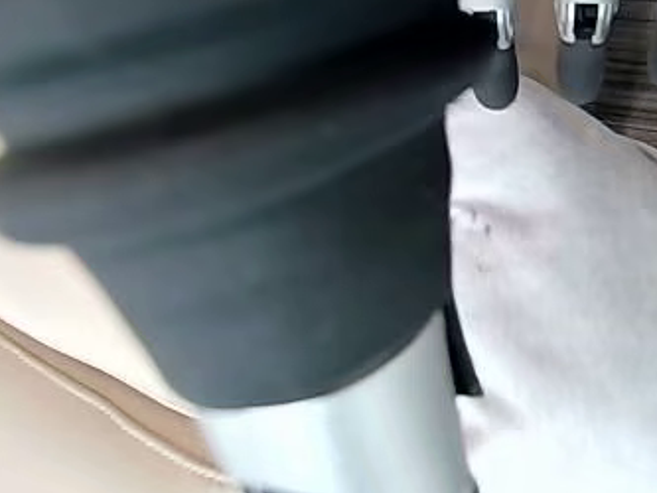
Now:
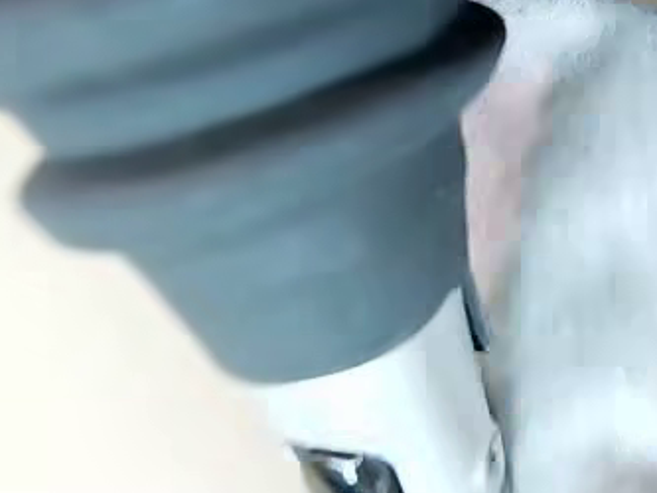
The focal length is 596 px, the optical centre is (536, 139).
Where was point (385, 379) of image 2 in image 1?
on the gripper
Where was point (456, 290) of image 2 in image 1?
on the gripper
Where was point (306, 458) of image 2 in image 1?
on the gripper
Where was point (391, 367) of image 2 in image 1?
on the gripper
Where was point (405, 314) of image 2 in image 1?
on the gripper
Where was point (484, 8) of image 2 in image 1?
on the gripper
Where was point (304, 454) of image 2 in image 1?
on the gripper
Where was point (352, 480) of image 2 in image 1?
on the gripper
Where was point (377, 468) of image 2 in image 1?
on the gripper
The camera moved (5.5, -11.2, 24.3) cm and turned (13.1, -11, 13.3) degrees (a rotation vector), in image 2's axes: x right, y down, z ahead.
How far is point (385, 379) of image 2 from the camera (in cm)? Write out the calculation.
Match in image 1: it moves with the camera, so can't triangulate
Estimated depth ≈ 7.2 cm
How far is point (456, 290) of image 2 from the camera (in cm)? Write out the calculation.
Match in image 1: it moves with the camera, so can't triangulate
Estimated depth ≈ 7.7 cm
